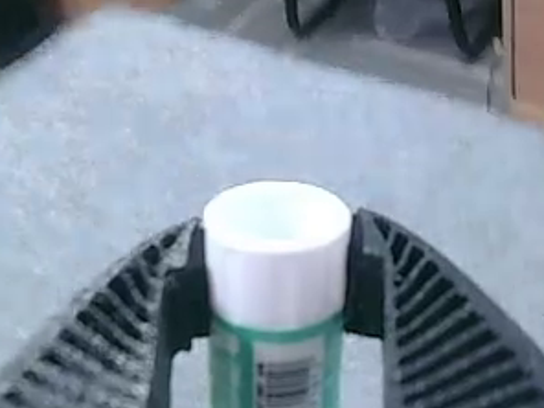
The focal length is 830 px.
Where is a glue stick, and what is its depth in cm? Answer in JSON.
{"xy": [285, 293], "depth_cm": 11.6}
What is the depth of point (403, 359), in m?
0.099
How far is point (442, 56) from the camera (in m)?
1.863
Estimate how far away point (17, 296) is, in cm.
47.8
